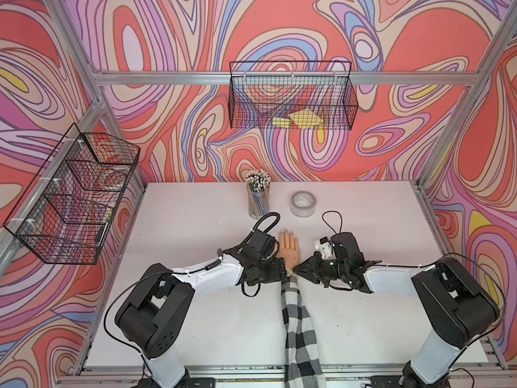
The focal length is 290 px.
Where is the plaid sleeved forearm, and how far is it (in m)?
(301, 348), 0.784 m
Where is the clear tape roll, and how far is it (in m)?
(302, 203), 1.151 m
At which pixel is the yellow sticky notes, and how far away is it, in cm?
(306, 119), 93.3 cm
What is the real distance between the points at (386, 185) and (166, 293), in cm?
104.6
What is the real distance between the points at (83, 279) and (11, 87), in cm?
53.4
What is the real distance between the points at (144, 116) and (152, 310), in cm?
77.1
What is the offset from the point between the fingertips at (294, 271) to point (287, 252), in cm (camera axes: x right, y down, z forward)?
-1.9, -4.7, 7.5
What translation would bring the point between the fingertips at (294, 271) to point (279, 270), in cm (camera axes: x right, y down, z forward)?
-4.9, -1.6, -7.6
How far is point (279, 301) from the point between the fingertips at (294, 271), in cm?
10.3
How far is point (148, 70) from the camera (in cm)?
91.0
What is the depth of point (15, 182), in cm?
65.4
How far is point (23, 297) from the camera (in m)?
0.676
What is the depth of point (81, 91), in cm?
88.1
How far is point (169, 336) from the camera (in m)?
0.481
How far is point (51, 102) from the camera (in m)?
0.758
